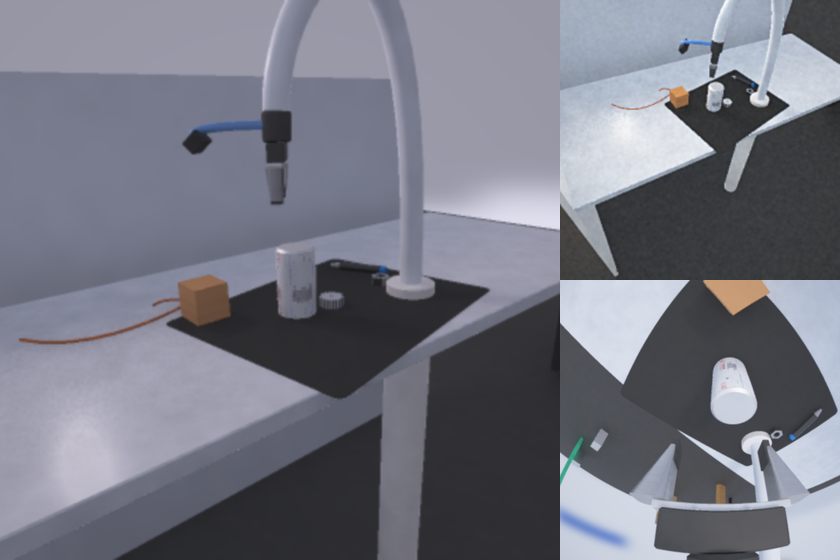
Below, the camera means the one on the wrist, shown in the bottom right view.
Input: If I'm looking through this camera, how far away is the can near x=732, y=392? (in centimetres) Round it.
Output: 19cm
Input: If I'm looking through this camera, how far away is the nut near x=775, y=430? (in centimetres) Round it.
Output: 38cm
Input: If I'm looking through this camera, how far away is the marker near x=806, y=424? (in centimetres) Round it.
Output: 35cm
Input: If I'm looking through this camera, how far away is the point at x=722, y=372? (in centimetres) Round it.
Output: 23cm
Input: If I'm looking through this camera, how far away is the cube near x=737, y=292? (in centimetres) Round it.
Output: 15cm
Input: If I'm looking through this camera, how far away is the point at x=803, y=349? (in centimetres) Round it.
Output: 24cm
